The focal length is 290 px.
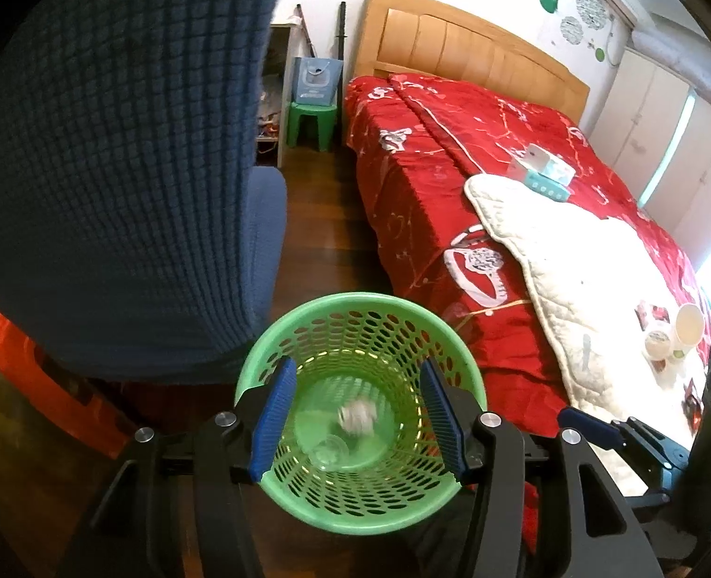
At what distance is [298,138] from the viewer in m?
1.527

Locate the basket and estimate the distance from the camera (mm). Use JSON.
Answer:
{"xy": [357, 517], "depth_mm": 231}

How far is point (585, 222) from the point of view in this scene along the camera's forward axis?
0.518 meters

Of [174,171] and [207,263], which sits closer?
[174,171]

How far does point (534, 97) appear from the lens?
136.5 centimetres

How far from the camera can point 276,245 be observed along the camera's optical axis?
42.3 centimetres

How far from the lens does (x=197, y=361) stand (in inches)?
10.99

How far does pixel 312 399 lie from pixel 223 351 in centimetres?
25.6

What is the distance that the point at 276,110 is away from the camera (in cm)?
120.7

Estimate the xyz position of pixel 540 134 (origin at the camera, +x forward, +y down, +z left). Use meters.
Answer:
(1.192, -0.864, -1.024)

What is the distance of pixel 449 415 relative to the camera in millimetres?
81

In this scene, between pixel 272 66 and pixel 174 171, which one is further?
pixel 272 66

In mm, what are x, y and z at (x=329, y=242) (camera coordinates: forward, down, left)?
(1095, -179, 101)

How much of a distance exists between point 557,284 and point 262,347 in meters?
0.383

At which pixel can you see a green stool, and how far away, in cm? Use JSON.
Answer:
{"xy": [324, 125], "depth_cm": 143.9}

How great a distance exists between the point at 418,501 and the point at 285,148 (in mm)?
1608

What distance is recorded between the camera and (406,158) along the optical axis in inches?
27.06

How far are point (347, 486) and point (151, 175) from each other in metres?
0.419

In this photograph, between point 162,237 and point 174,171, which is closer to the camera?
point 174,171
